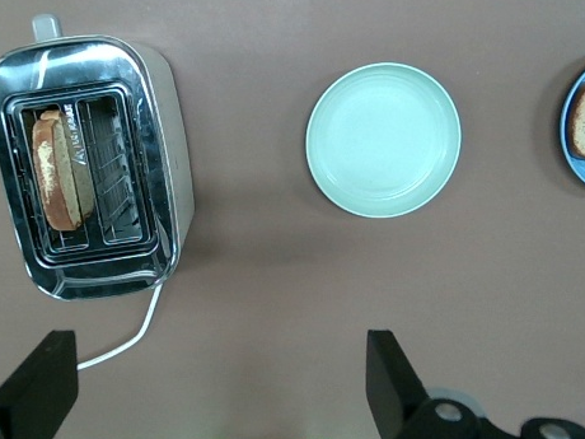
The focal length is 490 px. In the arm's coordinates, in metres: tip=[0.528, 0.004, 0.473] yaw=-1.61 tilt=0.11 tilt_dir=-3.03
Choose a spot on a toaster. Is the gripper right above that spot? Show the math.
Toaster: pixel (111, 85)
Where the gripper would land: (240, 130)
Error right in the picture ≈ -0.111 m
Error up in the picture ≈ 0.071 m
Picture right, in the arm's axes = (cos(yaw), sin(yaw)) = (cos(-1.61), sin(-1.61)) = (-0.039, -0.999)
Picture up, in the arm's axes = (-sin(yaw), cos(yaw)) = (0.999, -0.039)
Move = error right × picture right + error up × picture up = -0.111 × (-0.039, -0.999) + 0.071 × (0.999, -0.039) = (0.075, 0.108) m
Target = tip + move = (0.528, 0.004) + (0.075, 0.108) = (0.603, 0.112) m
Distance to move = √(0.075² + 0.108²) = 0.131 m
Lined up (within 0.02 m)? 0.131 ≥ 0.02, so no
